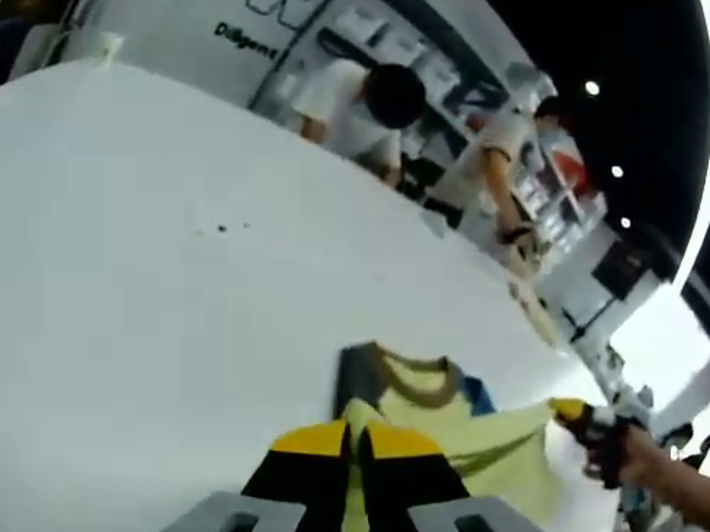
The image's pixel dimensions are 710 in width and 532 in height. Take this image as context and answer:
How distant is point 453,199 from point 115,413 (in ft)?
4.822

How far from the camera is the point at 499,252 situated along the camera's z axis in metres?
1.547

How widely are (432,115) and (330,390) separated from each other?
275.3 cm

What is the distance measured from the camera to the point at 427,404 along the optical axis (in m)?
0.281

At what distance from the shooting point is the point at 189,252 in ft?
0.806

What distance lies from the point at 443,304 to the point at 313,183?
1.076 feet

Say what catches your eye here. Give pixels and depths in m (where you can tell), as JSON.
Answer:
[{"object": "T-shirt", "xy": [498, 439]}, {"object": "broad white desk", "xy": [98, 303], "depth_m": 0.153}]

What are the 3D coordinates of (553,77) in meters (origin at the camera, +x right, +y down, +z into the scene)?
(2.247, -2.200, 2.506)

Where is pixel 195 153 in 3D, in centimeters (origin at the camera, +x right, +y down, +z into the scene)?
(-22.7, -16.6, 38.4)

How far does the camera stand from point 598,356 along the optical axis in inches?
101.21

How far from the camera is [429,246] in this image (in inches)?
30.36

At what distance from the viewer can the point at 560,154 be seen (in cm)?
330.7

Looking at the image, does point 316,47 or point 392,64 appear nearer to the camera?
point 392,64

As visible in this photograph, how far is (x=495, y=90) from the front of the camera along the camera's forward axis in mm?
2221

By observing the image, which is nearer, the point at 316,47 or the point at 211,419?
the point at 211,419

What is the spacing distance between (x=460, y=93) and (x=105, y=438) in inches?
126.05

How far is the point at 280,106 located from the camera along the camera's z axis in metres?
1.620

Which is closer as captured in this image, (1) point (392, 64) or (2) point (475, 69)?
(1) point (392, 64)
